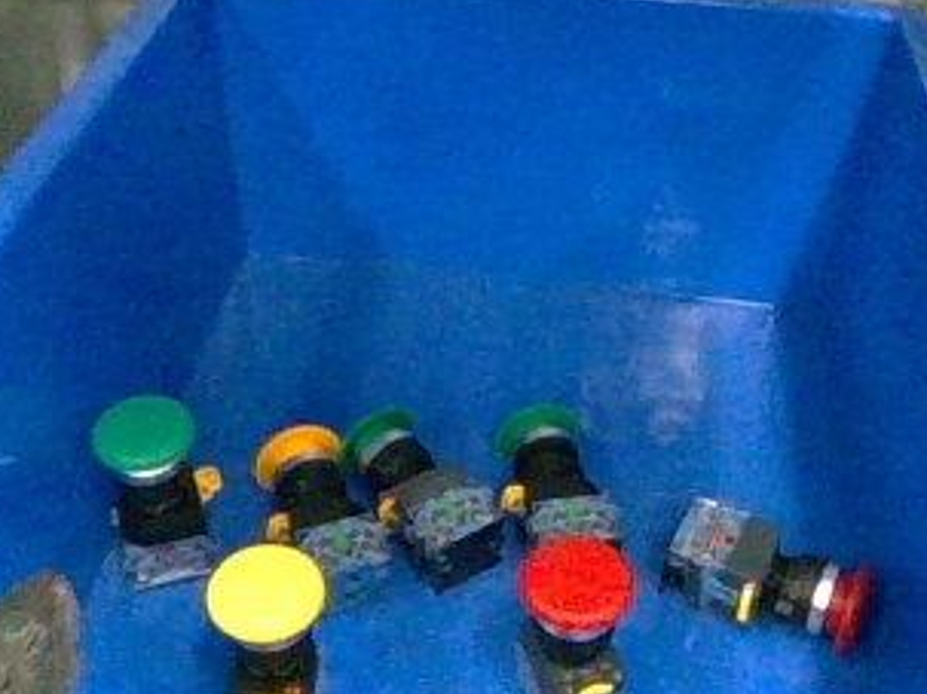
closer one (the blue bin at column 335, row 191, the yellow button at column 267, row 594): The yellow button
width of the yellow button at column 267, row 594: 3.9 cm
